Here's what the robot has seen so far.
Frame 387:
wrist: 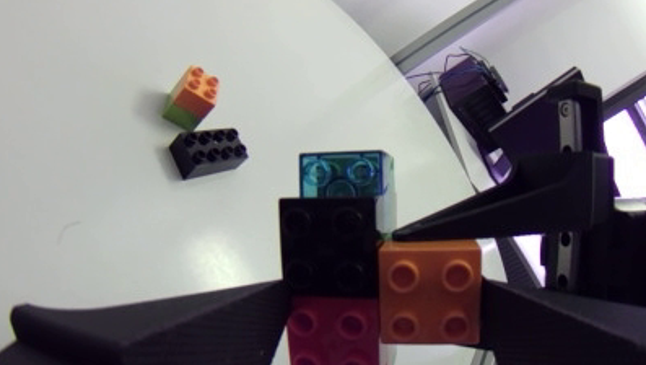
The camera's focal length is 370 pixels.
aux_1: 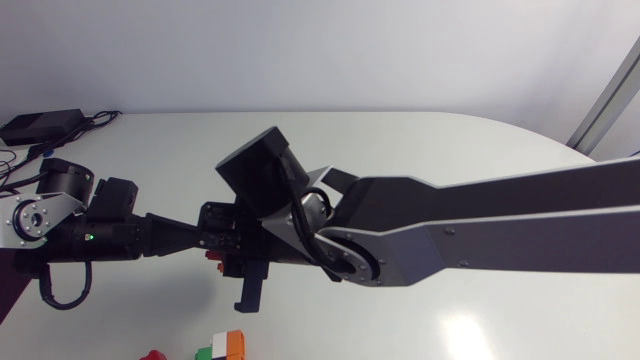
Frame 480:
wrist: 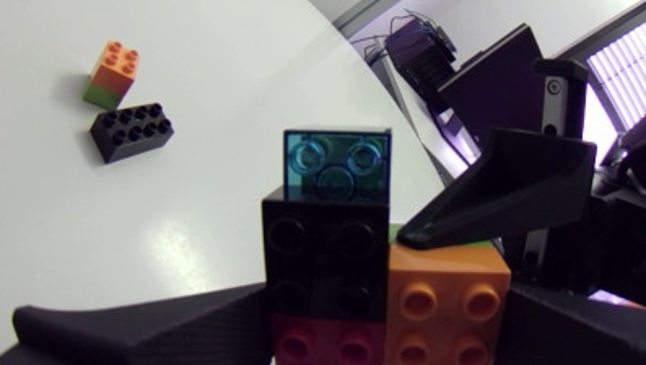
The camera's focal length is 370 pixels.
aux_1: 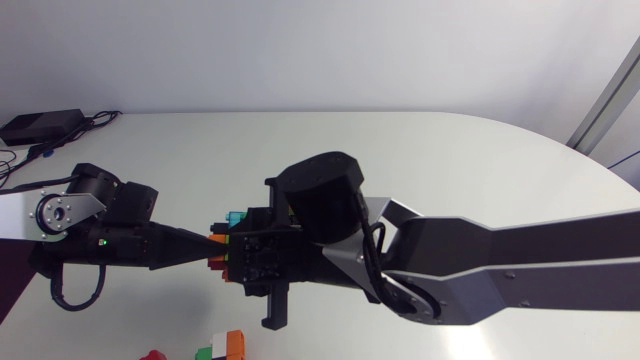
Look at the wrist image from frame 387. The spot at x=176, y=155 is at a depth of 10.7 inches.
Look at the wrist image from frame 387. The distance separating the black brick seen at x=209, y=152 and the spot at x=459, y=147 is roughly 41.7 inches.
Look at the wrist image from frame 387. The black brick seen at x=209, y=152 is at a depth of 11.2 inches.
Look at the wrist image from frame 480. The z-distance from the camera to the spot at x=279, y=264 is 3.8 inches.
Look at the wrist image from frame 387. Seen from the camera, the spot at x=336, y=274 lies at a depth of 4.3 inches.
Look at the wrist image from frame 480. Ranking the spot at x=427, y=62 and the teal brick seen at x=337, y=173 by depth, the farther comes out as the spot at x=427, y=62.
